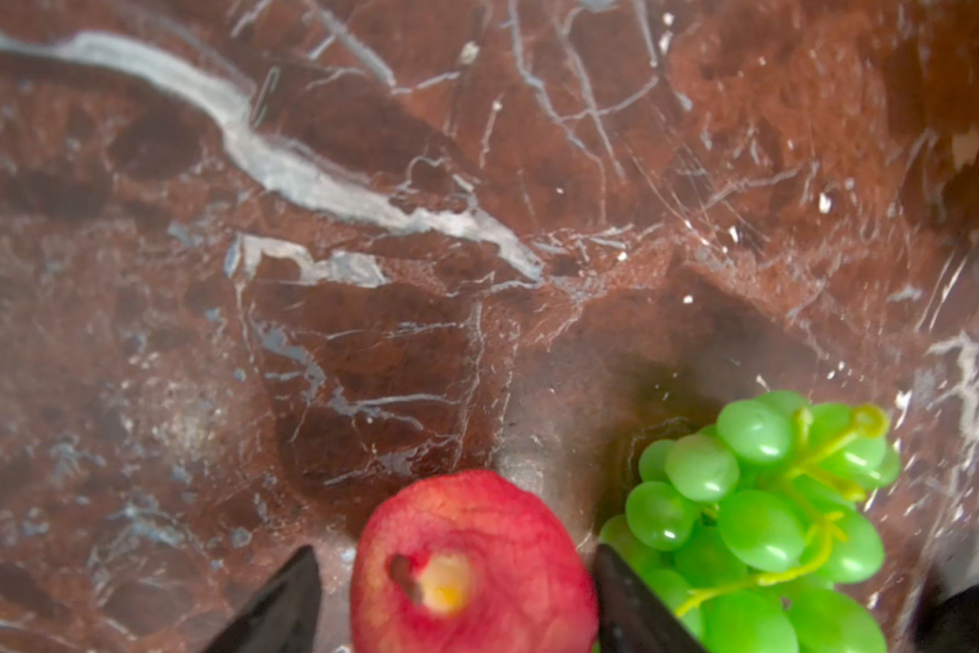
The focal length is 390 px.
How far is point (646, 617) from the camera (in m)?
0.069
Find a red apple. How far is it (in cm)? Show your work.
Location: (473, 587)
Edge pixels: (352, 582), (592, 582)
Apparent size = 592 − 352 = 240 px
Real size ≈ 5.1 cm
Distance = focal length × real size ÷ apparent size = 390 × 5.1 ÷ 240 = 8.3 cm
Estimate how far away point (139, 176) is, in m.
0.084
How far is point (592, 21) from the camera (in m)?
0.104
